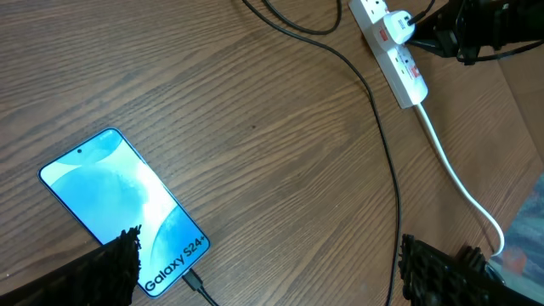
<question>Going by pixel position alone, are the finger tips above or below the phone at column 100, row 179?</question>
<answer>Below.</answer>
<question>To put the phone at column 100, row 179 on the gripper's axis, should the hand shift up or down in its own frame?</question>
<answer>Down.</answer>
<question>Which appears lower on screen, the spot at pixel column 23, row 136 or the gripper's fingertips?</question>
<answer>The gripper's fingertips.</answer>
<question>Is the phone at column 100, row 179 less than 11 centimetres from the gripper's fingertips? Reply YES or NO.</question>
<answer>NO.</answer>
